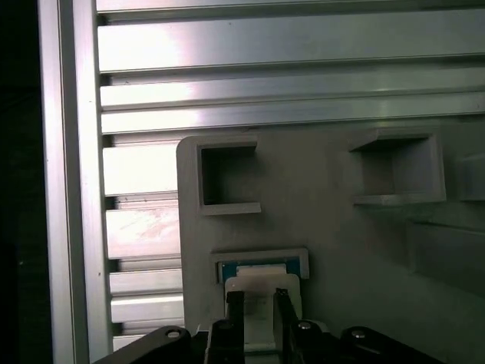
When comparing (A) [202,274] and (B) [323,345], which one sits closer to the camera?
(B) [323,345]

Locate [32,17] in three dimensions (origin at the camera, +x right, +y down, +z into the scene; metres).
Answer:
(-0.713, -0.560, 1.025)

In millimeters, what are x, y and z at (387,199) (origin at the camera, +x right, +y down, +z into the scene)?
(72, 9, 152)

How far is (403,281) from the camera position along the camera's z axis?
7.46 inches

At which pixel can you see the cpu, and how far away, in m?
(257, 286), 0.171 m

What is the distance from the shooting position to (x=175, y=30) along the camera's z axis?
19.9 cm

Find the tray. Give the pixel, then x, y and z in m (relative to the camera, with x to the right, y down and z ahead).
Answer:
(326, 229), at (0.052, 0.029, 0.190)

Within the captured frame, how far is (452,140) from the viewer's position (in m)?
0.195

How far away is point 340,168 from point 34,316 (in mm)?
1186

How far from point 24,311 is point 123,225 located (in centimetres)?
109.9

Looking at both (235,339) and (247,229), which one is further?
(247,229)

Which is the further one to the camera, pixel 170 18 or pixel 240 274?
pixel 170 18

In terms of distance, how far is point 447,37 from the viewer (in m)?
0.203

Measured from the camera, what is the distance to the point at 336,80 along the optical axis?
7.93 inches

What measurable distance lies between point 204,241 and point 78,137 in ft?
0.346

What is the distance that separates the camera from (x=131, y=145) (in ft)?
0.649

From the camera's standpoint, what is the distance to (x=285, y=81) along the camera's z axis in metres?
0.200

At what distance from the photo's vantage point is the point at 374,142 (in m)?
0.163

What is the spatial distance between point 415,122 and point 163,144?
0.167m
